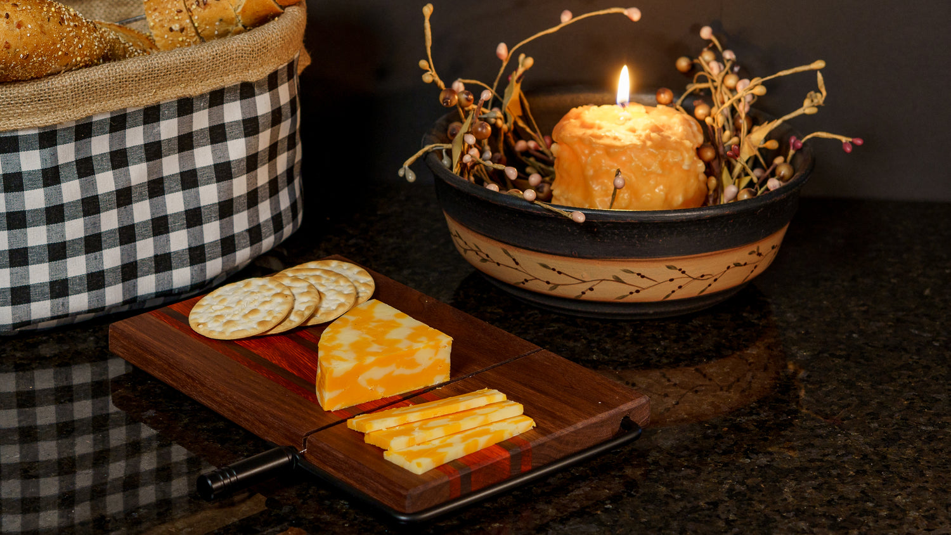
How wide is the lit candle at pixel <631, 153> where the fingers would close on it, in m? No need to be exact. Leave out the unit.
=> 0.08
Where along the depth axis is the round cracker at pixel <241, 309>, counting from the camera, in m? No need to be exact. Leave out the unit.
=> 0.72
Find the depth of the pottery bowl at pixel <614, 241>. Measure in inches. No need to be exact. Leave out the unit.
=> 28
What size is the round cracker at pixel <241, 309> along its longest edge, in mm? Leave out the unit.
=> 54
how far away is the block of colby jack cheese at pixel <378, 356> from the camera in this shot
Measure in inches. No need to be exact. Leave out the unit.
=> 26
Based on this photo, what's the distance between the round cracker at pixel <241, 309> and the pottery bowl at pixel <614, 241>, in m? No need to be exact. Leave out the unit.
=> 0.19
